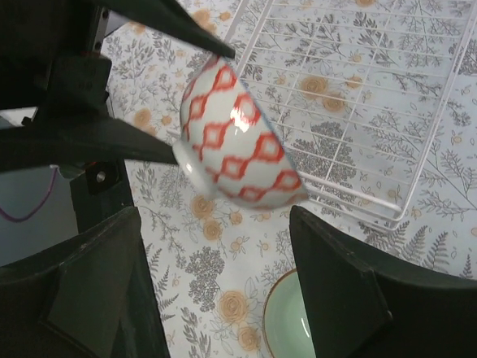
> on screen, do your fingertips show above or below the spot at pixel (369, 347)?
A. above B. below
A
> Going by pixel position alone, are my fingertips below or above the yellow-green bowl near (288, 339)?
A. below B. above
B
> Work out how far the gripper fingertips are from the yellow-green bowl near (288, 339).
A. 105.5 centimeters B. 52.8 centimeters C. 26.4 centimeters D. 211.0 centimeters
C
